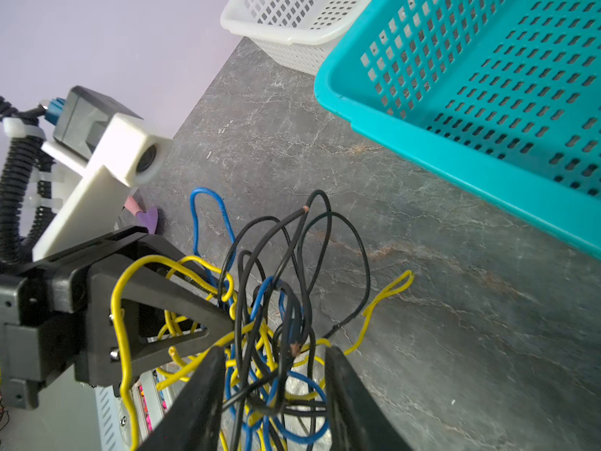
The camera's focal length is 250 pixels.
Prompt: 10 centimeters forward along the gripper axis — would that still leave it short of the teal basket near x=490, y=88? Reply YES or NO.
Response: YES.

Prompt: Ignoring left-right and up-down, how far ahead of the fingers along the tool axis is the white basket near x=298, y=30? Measure in centimetres. Leave out the unit.
Response: 22.5

Prompt: Estimate the sideways and vertical offset of the teal basket near x=490, y=88 from the gripper's line of sight. Measure in centimetres. Leave out the unit. Use signs: + is right and up.
Response: [19.3, 8.2]

Prompt: What translation, sideways and vertical only, points the jaws at the white basket near x=298, y=30? Measure in centimetres. Leave out the unit. Use signs: + is right and up.
Response: [2.4, 12.7]

